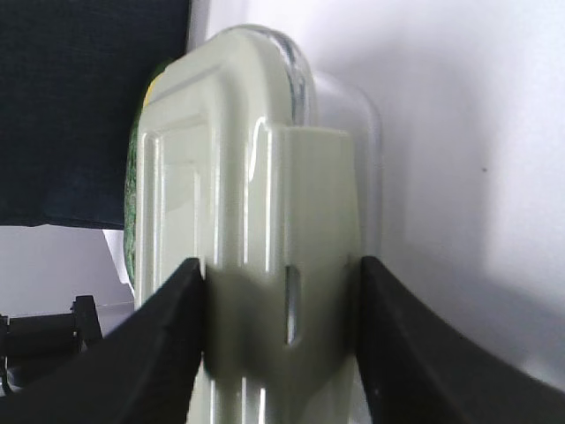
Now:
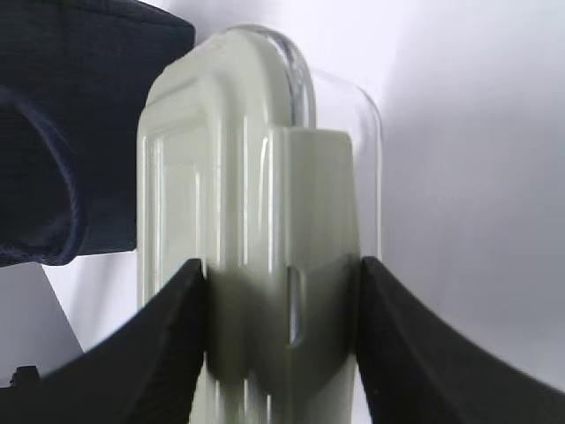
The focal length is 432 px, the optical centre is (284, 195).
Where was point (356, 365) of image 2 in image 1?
on the gripper
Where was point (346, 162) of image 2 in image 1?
moved
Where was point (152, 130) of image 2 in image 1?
moved
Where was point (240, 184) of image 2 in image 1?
moved
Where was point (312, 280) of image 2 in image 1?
moved
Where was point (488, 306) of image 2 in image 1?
[376, 164]
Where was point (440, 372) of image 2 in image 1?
on the gripper
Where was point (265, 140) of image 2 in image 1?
moved
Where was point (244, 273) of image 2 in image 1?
moved
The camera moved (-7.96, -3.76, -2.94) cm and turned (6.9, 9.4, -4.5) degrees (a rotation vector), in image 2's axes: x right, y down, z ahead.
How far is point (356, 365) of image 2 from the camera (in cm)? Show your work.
Match in image 1: it moves with the camera, so can't triangulate
Estimated depth ~ 11.2 cm
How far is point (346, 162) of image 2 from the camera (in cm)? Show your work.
Match in image 1: it moved, so can't triangulate
Estimated depth ~ 10.5 cm
